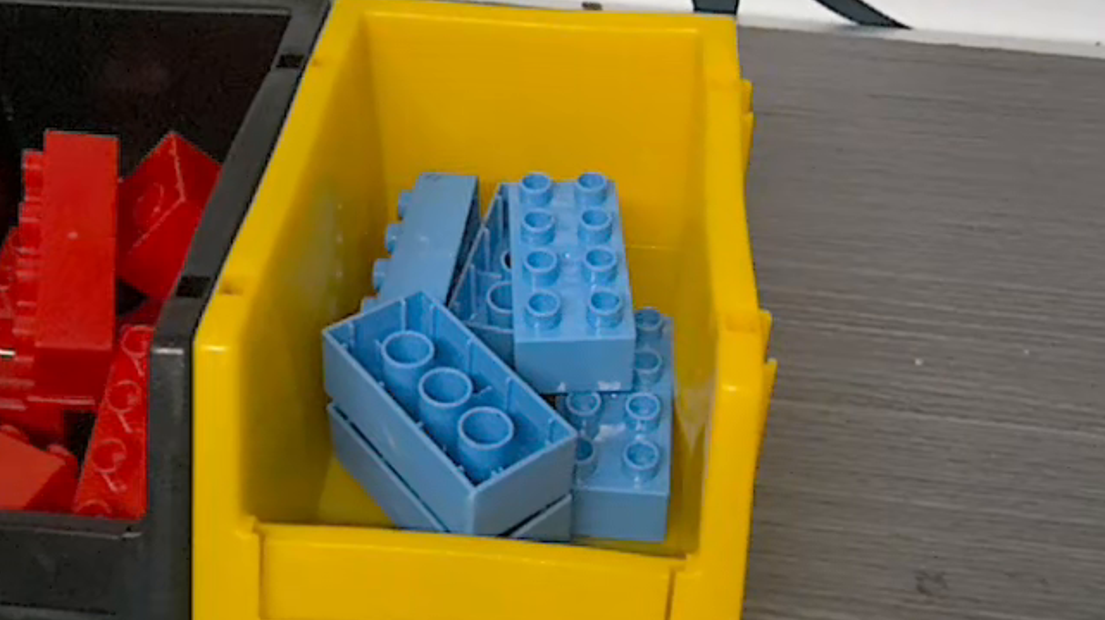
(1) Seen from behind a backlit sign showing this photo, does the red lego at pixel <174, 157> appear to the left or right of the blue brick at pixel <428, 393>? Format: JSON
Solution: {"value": "right"}
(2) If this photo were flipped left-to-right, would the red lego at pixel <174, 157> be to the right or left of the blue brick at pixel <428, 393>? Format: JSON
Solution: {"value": "right"}
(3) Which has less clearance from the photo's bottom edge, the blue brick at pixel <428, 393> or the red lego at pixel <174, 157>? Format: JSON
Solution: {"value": "the blue brick"}
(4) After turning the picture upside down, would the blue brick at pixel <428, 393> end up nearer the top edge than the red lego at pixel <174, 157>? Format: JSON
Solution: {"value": "yes"}
